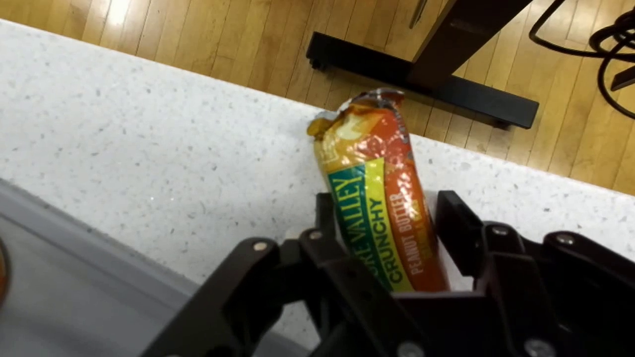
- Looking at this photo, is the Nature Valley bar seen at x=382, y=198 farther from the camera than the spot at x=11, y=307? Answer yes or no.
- no
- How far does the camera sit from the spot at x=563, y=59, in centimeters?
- about 92.7 centimeters
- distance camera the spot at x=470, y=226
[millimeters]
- about 133 millimeters
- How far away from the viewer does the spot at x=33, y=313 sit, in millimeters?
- about 181 millimeters
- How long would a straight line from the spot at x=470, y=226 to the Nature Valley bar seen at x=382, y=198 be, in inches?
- about 1.4 inches
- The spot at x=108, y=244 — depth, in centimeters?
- about 17.9 centimeters
